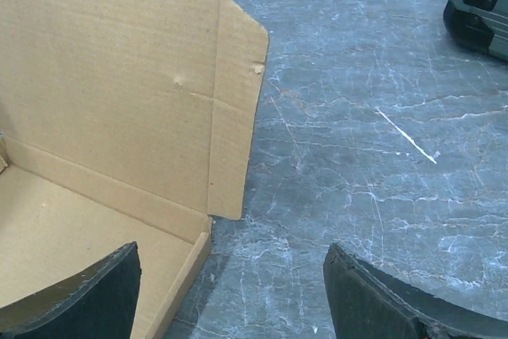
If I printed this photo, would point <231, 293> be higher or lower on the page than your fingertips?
Lower
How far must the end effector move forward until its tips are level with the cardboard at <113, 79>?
11.2 cm
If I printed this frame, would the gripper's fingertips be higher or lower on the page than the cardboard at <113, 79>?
Lower
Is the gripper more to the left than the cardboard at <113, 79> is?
No
